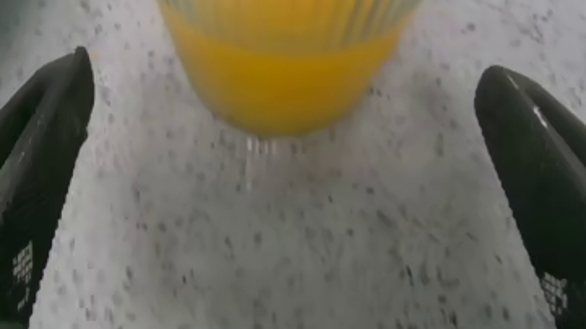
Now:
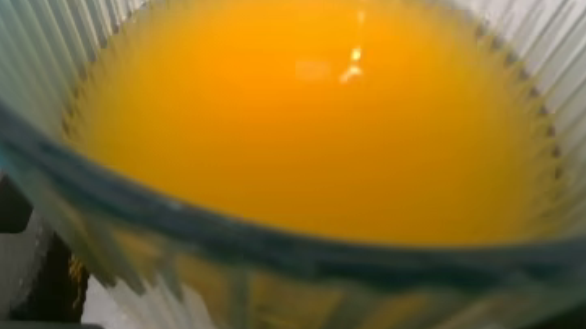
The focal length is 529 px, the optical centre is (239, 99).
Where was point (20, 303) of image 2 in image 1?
on the gripper
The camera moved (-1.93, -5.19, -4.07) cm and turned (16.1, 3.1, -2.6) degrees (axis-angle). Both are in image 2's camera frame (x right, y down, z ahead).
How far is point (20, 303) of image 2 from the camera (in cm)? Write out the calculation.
Match in image 1: it moves with the camera, so can't triangulate
Estimated depth ≈ 6.9 cm
